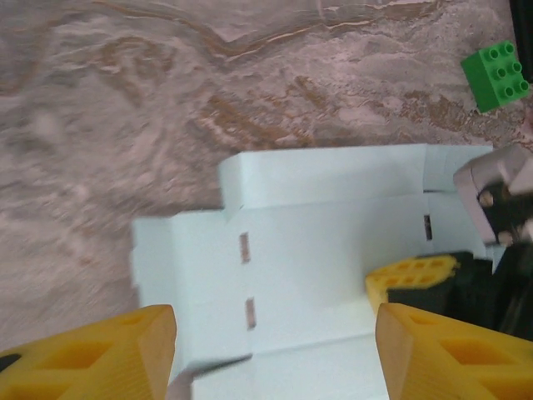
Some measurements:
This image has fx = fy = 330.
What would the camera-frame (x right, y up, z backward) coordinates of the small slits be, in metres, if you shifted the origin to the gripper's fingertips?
(-0.019, 0.002, -0.136)
